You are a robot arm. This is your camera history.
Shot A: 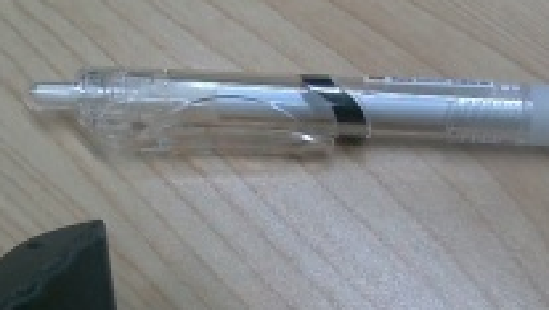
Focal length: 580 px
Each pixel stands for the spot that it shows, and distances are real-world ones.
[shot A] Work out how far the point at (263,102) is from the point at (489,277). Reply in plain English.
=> Measured point to point, the point at (263,102) and the point at (489,277) are 5.2 centimetres apart.
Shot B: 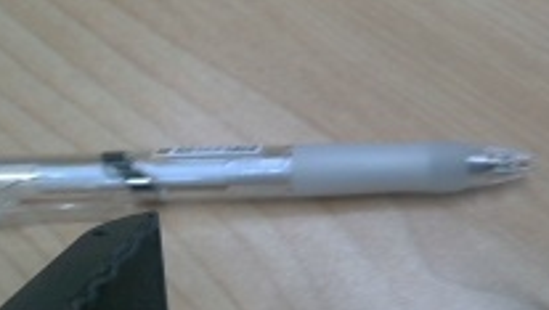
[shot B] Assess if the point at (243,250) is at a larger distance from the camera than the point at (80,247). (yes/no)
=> Yes
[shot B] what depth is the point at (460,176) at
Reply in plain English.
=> From the lens, the point at (460,176) is about 12.2 centimetres away.
